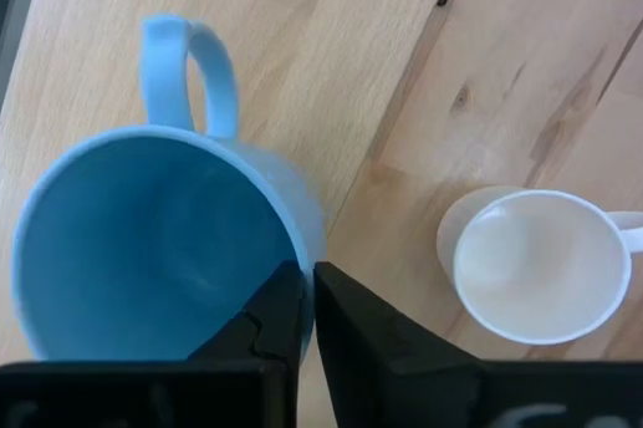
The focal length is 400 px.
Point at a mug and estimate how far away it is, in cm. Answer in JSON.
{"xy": [534, 251], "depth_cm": 29.7}
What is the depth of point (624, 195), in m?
0.280
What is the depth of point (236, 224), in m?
0.175
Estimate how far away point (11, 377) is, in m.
0.035
